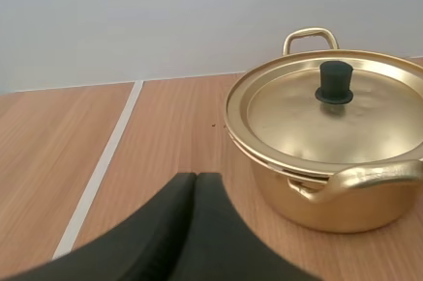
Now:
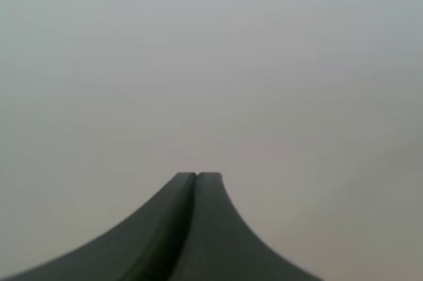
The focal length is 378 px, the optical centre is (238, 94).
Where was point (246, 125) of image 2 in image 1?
out of view
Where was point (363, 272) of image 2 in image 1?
[387, 30]
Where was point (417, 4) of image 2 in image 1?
out of view
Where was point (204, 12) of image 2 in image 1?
out of view
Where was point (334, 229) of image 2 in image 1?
out of view
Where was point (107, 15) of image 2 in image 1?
out of view
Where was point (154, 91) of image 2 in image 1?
out of view
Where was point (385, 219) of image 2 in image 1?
out of view
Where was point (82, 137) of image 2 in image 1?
out of view
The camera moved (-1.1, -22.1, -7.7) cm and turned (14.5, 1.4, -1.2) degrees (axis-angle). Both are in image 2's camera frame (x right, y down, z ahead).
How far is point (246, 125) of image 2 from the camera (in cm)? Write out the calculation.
Same point in image 1: out of view, so can't triangulate
Depth ≈ 48.4 cm
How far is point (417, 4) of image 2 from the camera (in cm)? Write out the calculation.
Same point in image 1: out of view, so can't triangulate
Depth ≈ 44.2 cm
